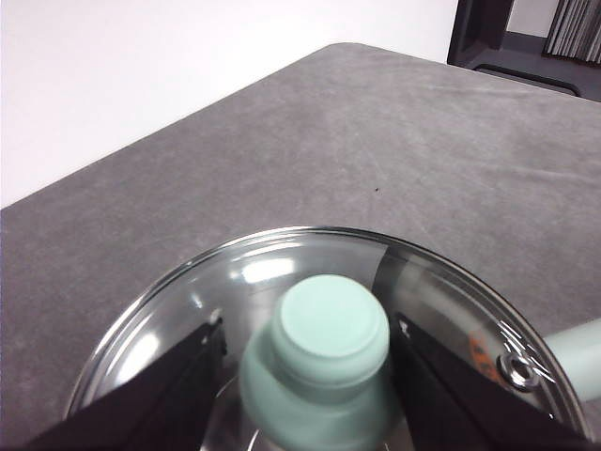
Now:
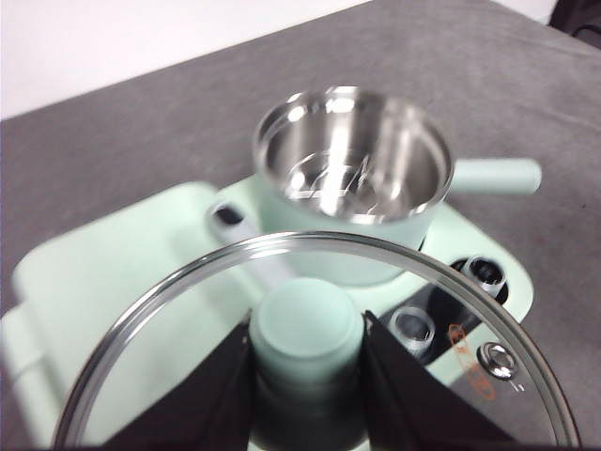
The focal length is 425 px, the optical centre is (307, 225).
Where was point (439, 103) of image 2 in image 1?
[388, 189]
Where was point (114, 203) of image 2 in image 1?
out of view
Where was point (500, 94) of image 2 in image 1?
[456, 161]
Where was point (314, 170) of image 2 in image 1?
hidden
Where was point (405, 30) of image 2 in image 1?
[316, 104]
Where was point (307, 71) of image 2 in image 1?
[203, 181]
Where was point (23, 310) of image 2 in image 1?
out of view
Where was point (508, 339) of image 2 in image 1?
moved
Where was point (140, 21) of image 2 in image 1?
out of view
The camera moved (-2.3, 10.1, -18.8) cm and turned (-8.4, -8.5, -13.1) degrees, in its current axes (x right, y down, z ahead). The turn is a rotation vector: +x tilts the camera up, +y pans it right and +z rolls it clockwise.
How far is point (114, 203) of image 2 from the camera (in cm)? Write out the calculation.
Same point in image 1: out of view, so can't triangulate
Estimated depth ≈ 46.8 cm
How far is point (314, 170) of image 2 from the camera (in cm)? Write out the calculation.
Same point in image 1: hidden, so can't triangulate
Estimated depth ≈ 40.1 cm
